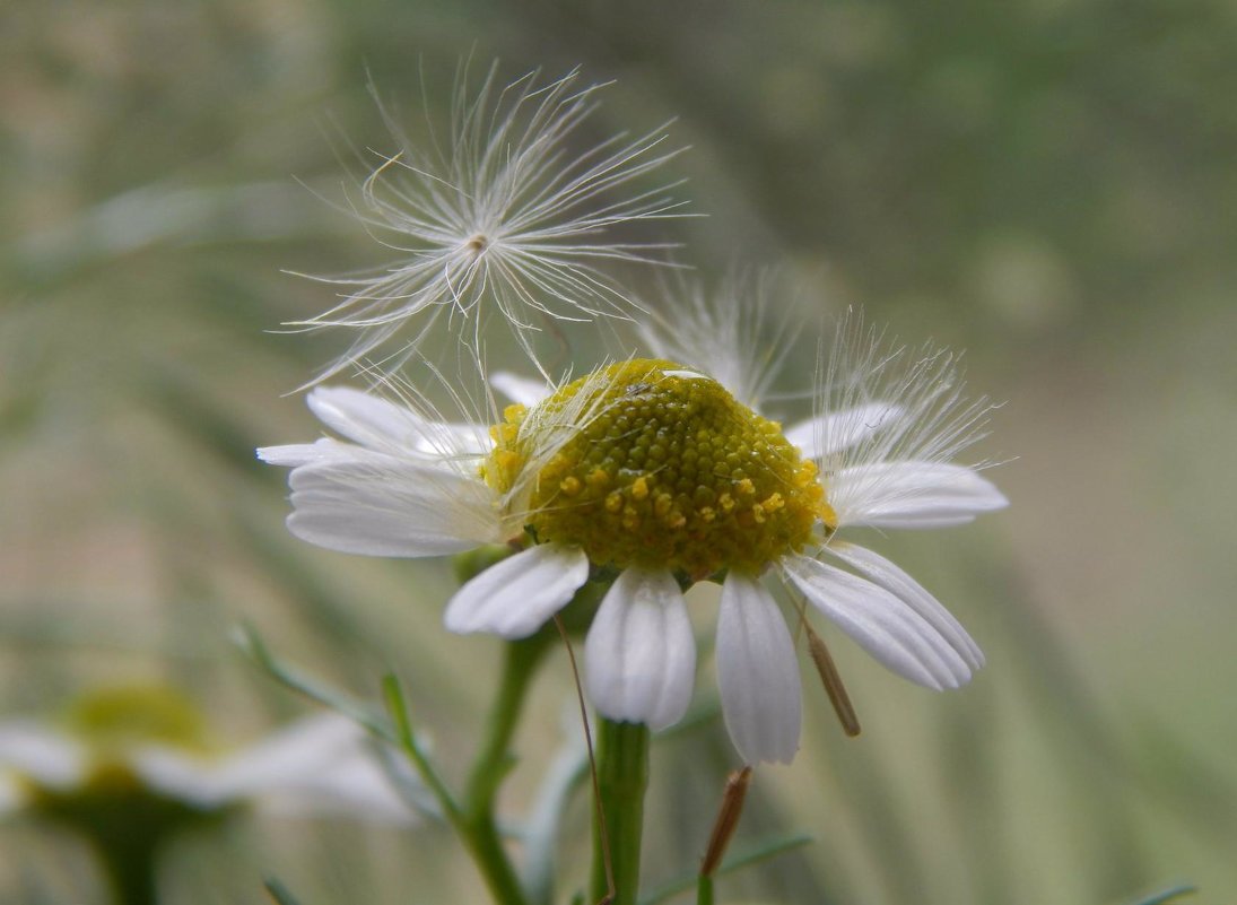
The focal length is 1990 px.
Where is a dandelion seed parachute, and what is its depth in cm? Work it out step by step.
Pixel: (499, 223)
Edges: (296, 327), (663, 130)
Size in the image = √((663 - 296)² + (327 - 130)²) = 417 px
Actual size ≈ 1.2 cm
Depth = focal length · actual size / size in the image = 1990 · 1.2 / 417 = 5.7 cm
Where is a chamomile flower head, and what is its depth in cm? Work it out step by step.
Pixel: (673, 520)
Edges: (296, 495), (994, 507)
Size in the image = √((994 - 296)² + (507 - 495)²) = 698 px
Actual size ≈ 1.8 cm
Depth = focal length · actual size / size in the image = 1990 · 1.8 / 698 = 5.1 cm
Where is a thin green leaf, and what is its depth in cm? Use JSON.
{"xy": [311, 685], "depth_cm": 5.7}
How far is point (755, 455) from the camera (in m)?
0.051
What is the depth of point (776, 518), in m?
0.051
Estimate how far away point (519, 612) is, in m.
0.045
